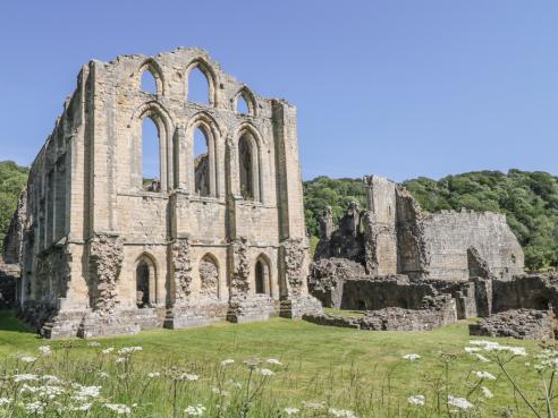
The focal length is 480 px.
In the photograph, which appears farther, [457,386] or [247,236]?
[247,236]

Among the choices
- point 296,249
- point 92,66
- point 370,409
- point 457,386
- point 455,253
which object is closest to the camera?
point 370,409

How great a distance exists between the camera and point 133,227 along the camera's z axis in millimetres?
19447

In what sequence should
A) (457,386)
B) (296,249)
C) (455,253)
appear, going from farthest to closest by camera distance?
(455,253) → (296,249) → (457,386)

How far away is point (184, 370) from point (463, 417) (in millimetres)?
2256

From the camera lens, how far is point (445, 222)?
49.1 meters

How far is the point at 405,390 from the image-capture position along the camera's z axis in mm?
7663

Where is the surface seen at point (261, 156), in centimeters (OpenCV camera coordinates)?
(-89, -261, 2399)

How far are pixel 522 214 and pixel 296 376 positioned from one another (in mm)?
82483

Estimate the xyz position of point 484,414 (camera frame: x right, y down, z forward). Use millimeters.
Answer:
(2598, 2594, 6087)

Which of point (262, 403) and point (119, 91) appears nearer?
point (262, 403)

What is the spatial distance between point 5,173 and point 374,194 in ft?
210

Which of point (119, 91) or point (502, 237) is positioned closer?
point (119, 91)

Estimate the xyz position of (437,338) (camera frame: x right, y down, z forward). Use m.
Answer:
(4.60, 3.77, 14.04)

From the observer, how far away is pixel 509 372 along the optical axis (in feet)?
28.9

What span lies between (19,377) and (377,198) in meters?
41.1

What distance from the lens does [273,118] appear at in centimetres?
2483

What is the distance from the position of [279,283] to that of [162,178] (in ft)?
24.2

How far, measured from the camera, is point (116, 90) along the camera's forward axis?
782 inches

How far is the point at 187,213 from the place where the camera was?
2040 cm

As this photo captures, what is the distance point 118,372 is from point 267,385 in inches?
93.1

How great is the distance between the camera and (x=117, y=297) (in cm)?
1834

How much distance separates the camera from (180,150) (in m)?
21.1
